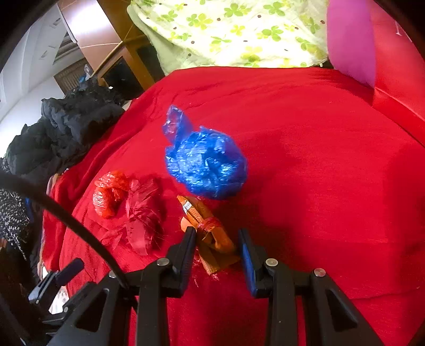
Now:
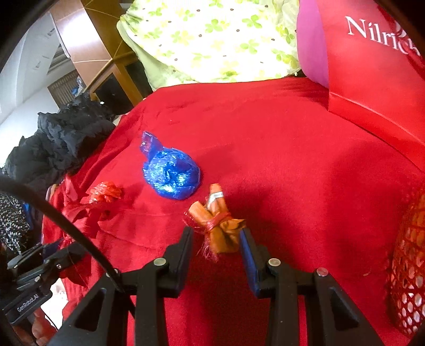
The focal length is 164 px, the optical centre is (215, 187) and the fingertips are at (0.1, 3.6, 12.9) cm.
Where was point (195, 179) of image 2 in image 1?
[242, 172]
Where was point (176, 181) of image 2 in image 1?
[218, 175]
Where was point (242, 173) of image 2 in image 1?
[300, 168]
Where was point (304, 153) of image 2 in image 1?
[356, 150]
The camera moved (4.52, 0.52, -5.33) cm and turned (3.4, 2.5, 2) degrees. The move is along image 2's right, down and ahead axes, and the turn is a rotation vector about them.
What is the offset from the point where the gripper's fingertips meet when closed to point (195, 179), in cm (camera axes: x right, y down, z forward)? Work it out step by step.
In image 1: (242, 172)
Lens distortion: small
With the camera's turn undone = (242, 172) rotated by (-3.4, -2.5, -2) degrees = (234, 181)
Parallax in x = 234 - 195 = 39 px
Pixels from centre = 234 - 215 = 19 px
Depth = (focal length * move right - pixels from centre * move ahead) / parallax = (164 * 4.52 - 19 * (-5.33)) / 39 = (741.28 - (-101.27)) / 39 = 842.55 / 39 = 21.6 cm
Right of the camera = (x - centre x) * depth / focal length = (195 - 215) * 21.6 / 164 = -2.6 cm
Down from the camera = (y - centre y) * depth / focal length = (179 - 187) * 21.6 / 164 = -1.1 cm
Offset = (right, down, depth) - fingertips = (-2.6, -1.1, 21.6) - (0.1, 3.6, 12.9) = (-2.7, -4.7, 8.7) cm
Is that point where the fingertips would close? no
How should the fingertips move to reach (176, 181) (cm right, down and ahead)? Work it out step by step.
In image 1: (218, 175)
Lens distortion: small
With the camera's turn undone = (218, 175) rotated by (-3.4, -2.5, -2) degrees = (211, 185)
Parallax in x = 211 - 176 = 35 px
Pixels from centre = 211 - 215 = -4 px
Depth = (focal length * move right - pixels from centre * move ahead) / parallax = (164 * 4.52 - (-4) * (-5.33)) / 35 = (741.28 - 21.32) / 35 = 719.96 / 35 = 20.6 cm
Right of the camera = (x - centre x) * depth / focal length = (176 - 215) * 20.6 / 164 = -4.9 cm
Down from the camera = (y - centre y) * depth / focal length = (181 - 187) * 20.6 / 164 = -0.8 cm
Offset = (right, down, depth) - fingertips = (-4.9, -0.8, 20.6) - (0.1, 3.6, 12.9) = (-5.0, -4.4, 7.7) cm
Is that point where the fingertips would close? no
